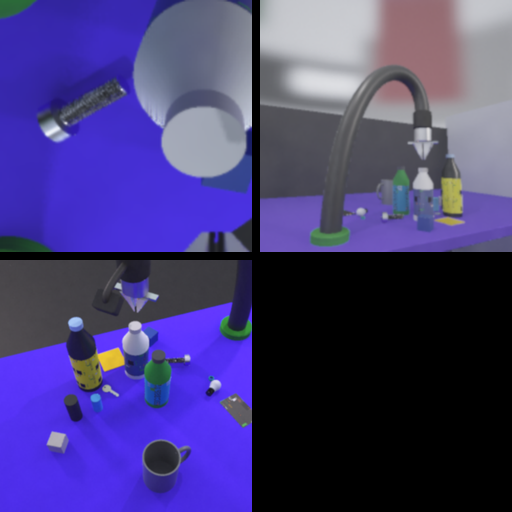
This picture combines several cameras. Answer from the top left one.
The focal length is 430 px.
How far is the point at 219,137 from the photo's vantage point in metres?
0.147

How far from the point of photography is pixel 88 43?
12.54 inches

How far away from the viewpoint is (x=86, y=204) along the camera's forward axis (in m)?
0.401

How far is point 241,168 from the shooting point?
1.015 ft

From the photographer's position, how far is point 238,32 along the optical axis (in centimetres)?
17.1
